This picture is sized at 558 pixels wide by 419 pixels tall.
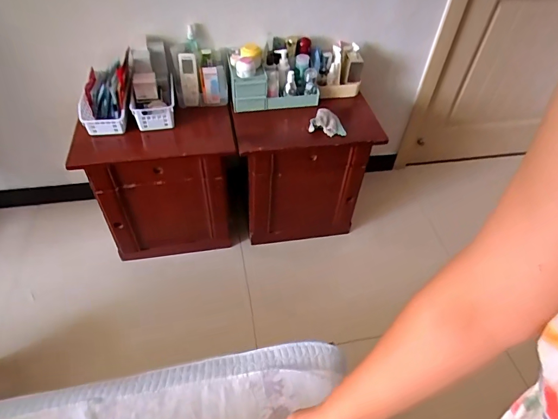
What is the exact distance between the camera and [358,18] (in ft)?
3.908

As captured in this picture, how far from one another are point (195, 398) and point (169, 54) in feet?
3.265

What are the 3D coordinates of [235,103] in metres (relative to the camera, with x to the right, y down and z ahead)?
(-0.133, -0.328, 1.178)

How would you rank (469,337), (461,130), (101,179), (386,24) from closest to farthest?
(469,337) → (101,179) → (386,24) → (461,130)

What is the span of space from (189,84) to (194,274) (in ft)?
2.409

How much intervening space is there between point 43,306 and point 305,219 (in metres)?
0.912

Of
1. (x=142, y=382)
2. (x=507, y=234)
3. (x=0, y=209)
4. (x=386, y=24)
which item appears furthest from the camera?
(x=0, y=209)

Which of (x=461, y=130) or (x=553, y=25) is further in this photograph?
(x=461, y=130)

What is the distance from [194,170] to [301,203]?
38.8cm

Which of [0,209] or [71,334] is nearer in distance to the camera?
[71,334]

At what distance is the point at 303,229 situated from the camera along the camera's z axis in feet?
4.603

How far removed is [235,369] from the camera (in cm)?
76.3

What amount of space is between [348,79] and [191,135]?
0.537m

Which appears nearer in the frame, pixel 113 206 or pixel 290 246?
pixel 113 206

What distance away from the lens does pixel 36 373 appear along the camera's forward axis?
118.1cm

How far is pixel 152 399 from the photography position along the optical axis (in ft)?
2.379

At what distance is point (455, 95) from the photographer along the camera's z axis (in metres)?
1.504

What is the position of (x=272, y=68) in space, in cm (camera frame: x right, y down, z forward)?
(-1.9, -43.2, 116.7)

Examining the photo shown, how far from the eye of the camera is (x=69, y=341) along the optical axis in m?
1.267

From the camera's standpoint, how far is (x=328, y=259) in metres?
1.484

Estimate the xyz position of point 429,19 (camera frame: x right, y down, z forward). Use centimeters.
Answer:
(48.7, -61.8, 123.7)

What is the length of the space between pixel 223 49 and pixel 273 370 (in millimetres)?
937

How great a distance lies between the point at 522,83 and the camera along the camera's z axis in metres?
1.535
